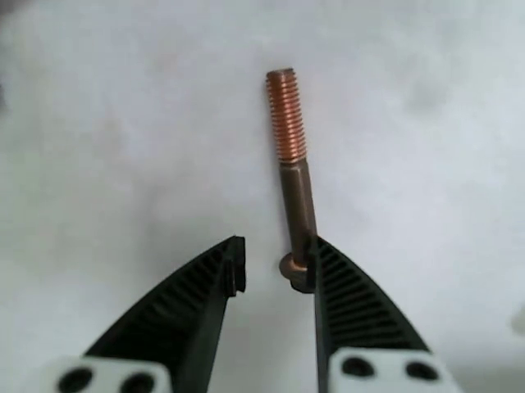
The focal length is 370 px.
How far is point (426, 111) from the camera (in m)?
0.123
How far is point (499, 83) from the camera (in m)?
0.119
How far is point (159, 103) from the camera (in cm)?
12.3
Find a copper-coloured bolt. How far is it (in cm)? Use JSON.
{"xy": [281, 81], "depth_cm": 11.4}
